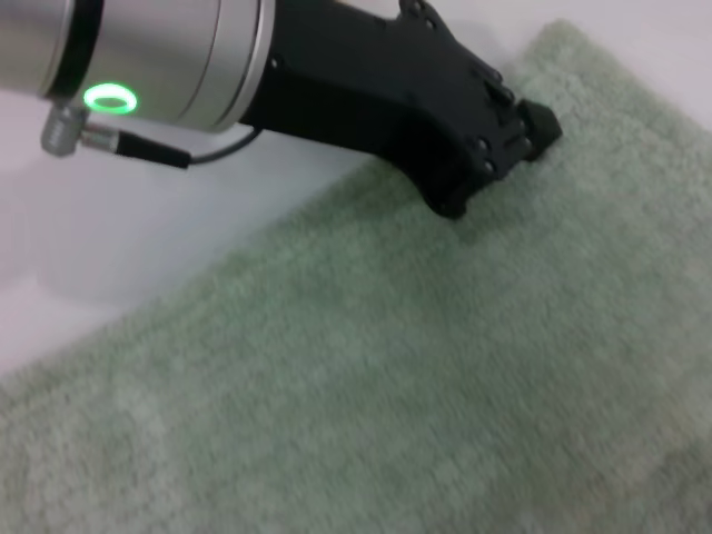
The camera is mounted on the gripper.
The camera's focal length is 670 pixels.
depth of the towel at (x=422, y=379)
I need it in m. 0.241 metres.
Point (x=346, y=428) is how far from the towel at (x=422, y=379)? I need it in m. 0.032 metres.
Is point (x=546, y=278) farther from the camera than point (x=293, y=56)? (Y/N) Y.
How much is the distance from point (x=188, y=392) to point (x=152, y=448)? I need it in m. 0.022 metres.
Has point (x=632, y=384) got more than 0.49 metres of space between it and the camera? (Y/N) N.
